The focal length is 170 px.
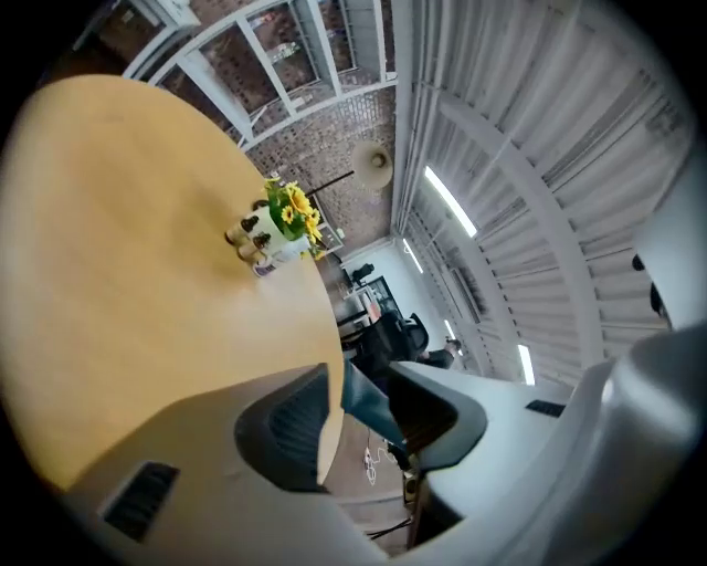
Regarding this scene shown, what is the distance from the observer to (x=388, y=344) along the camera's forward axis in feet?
3.509

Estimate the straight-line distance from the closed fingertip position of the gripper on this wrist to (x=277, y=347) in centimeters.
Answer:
28.1

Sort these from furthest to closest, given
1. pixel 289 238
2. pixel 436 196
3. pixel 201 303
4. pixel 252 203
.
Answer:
pixel 436 196
pixel 252 203
pixel 289 238
pixel 201 303

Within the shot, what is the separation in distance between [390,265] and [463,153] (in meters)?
3.411

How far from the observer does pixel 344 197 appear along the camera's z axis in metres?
3.301

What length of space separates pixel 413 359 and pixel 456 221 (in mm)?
2821

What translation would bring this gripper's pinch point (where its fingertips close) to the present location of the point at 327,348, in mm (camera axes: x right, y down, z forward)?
(-107, 183, 419)

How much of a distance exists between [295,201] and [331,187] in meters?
2.920

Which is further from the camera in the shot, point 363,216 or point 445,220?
point 363,216

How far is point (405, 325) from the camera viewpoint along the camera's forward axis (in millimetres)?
1066

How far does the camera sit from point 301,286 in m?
0.561

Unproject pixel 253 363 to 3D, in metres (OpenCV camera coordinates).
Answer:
(-0.173, 0.142, 0.235)

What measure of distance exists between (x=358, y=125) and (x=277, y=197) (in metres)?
2.484

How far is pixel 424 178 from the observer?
9.461ft

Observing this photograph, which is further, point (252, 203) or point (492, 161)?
point (492, 161)

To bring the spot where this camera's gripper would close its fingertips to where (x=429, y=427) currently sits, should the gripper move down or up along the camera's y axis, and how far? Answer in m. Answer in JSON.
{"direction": "down", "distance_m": 0.021}

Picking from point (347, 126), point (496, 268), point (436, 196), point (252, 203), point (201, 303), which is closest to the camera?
point (201, 303)

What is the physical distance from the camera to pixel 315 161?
2.201 metres

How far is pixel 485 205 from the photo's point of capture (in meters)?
2.052

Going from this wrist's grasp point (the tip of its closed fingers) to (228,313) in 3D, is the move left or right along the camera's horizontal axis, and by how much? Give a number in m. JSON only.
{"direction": "left", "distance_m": 0.221}

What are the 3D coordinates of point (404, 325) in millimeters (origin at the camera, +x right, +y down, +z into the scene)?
(318, 317, 1070)

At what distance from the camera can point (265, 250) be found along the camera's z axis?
401 millimetres

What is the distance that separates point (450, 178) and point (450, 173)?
0.110 metres

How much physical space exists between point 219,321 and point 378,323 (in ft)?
3.843

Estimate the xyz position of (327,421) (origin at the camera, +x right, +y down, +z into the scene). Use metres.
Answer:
(-0.069, 0.334, 0.315)

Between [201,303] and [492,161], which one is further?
[492,161]

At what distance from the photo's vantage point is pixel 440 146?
223.8cm
